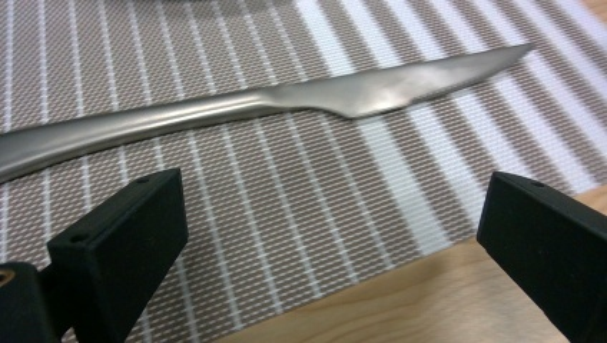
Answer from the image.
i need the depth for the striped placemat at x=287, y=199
I'd say 111 millimetres.
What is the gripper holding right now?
Nothing, its fingers are open
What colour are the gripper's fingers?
Black
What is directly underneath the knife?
A striped woven placemat
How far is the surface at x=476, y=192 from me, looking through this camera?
The surface at x=476, y=192 sits about 116 millimetres away.
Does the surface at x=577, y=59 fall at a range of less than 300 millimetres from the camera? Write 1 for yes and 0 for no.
1
